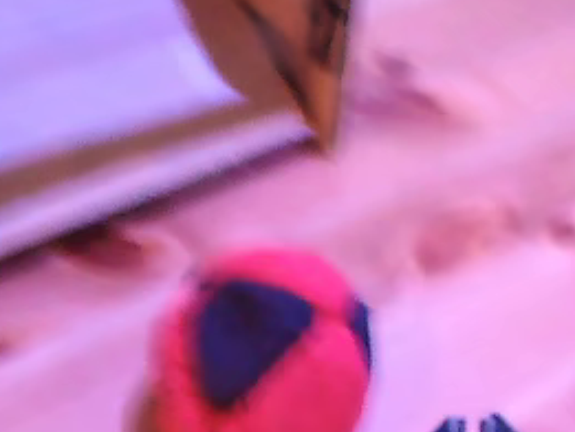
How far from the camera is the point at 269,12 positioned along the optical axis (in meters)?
0.356

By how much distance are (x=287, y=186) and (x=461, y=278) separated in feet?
0.232

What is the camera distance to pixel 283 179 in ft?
1.156

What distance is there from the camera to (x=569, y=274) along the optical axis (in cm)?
32.3

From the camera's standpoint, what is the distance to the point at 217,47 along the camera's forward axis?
0.362 m

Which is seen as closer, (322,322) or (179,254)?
(322,322)

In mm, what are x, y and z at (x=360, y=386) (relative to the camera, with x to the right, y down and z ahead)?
(18, 42, 243)

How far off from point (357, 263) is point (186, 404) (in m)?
0.096

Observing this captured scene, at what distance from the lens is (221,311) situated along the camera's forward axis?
0.240m

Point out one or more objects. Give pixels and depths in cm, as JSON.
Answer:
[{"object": "footbag", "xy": [263, 364], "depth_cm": 23.3}]

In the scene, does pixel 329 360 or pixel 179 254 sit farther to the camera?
pixel 179 254

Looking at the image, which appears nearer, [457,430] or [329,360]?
[457,430]

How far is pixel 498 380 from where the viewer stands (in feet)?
0.943

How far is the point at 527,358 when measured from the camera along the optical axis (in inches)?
11.57

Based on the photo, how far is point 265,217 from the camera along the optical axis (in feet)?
1.104

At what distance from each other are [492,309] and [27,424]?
0.455 ft

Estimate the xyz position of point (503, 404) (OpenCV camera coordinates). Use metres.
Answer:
(0.062, 0.054, 0.280)

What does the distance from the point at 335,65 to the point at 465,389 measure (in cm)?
11.6
